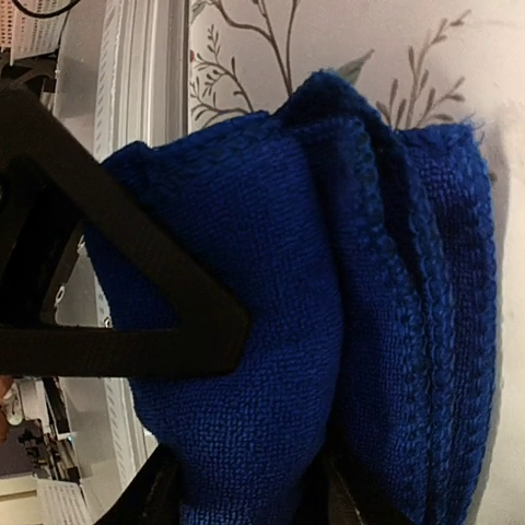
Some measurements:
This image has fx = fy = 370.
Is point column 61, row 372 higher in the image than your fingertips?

Yes.

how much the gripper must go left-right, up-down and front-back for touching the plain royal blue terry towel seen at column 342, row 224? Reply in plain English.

0.018 m to the right, 0.062 m up and 0.007 m forward, gripper frame.

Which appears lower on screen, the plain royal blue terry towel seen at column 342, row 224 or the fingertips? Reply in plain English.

The fingertips are lower in the camera image.

